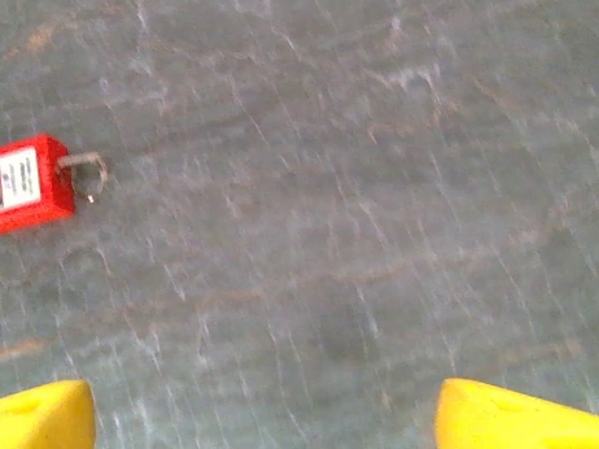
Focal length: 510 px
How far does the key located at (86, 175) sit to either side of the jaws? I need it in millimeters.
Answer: About 91 mm to the left.
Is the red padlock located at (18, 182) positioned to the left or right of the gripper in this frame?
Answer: Left for the red padlock located at (18, 182).
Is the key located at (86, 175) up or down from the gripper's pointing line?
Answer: Shift down.
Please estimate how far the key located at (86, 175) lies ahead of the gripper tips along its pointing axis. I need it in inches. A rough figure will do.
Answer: Around 7 in forward.
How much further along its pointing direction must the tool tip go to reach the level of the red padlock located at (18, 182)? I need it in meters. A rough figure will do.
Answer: That'd be 0.16 m.
